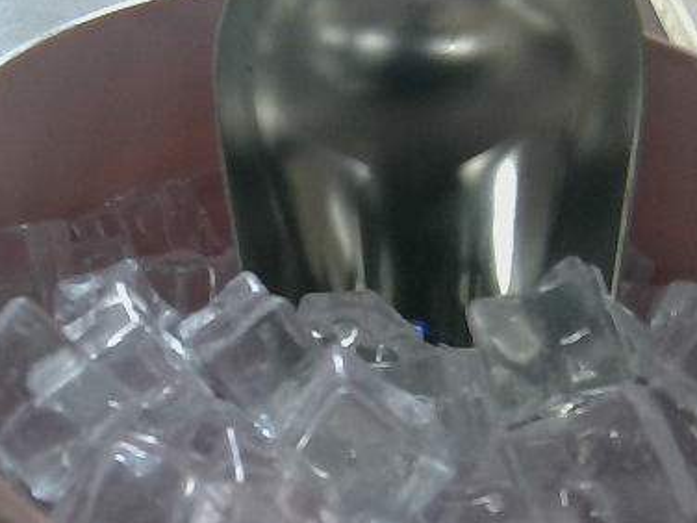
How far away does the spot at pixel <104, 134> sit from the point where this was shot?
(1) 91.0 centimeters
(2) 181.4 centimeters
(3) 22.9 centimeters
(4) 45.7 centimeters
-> (3)
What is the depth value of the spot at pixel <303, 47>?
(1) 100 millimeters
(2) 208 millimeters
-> (2)
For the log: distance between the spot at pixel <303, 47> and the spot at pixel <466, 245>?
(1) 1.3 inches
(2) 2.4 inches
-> (2)
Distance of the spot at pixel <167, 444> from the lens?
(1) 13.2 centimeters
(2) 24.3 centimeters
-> (1)
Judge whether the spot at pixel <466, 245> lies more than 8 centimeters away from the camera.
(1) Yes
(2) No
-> (1)
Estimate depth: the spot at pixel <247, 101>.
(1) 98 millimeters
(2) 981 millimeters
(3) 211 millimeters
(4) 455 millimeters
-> (3)
